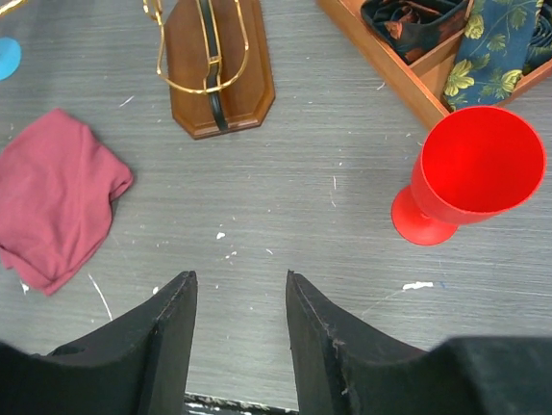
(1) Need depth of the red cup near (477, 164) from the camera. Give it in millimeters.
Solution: 331 mm.
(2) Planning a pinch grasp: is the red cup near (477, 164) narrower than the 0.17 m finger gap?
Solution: Yes.
